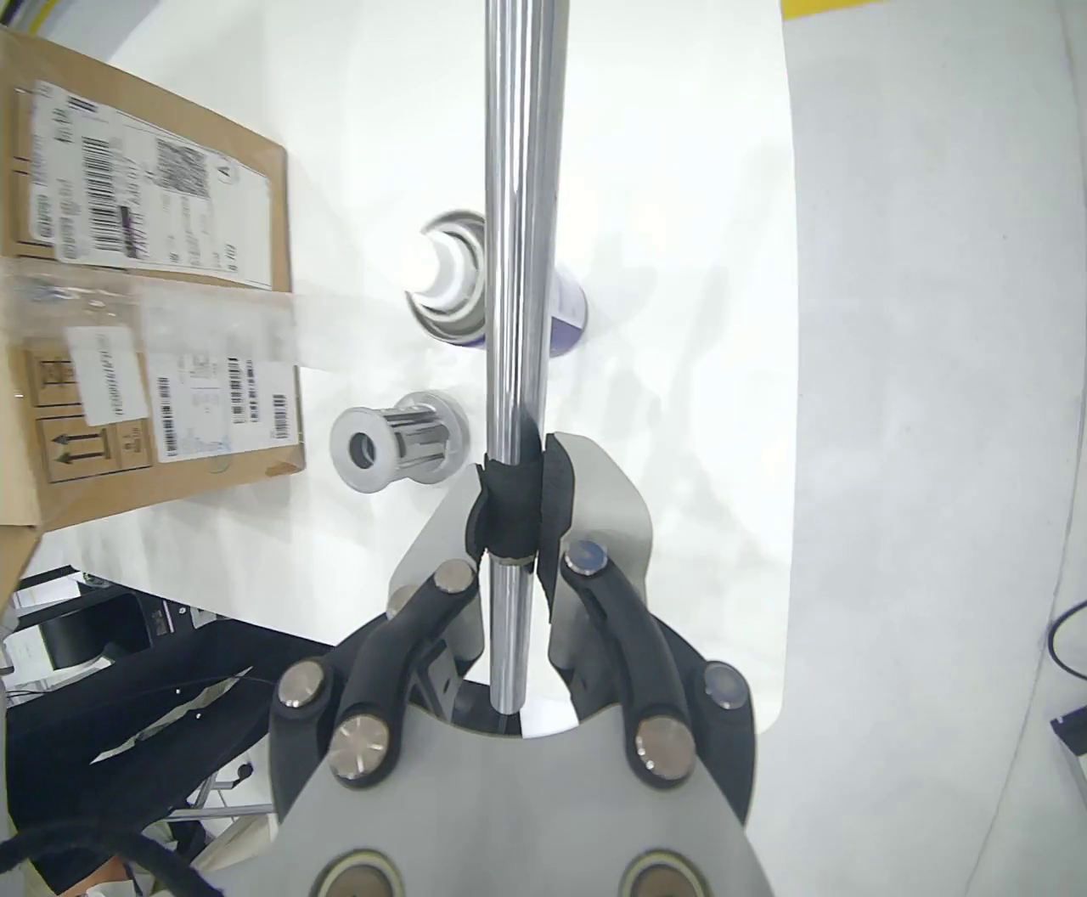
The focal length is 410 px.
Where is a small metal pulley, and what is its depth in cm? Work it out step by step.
Pixel: (397, 437)
Endpoints: (330, 451), (468, 432)
Size in pixels = √((468 − 330)² + (451 − 432)²) = 139 px
Actual size ≈ 7.9 cm
Depth = focal length × actual size / size in pixels = 410 × 7.9 / 139 = 23.3 cm
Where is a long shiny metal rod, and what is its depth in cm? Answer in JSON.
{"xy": [518, 212], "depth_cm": 8.1}
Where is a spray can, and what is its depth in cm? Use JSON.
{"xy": [455, 280], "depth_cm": 12.7}
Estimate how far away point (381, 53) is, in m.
0.23
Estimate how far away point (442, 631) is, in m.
0.08
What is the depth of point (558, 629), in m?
0.09
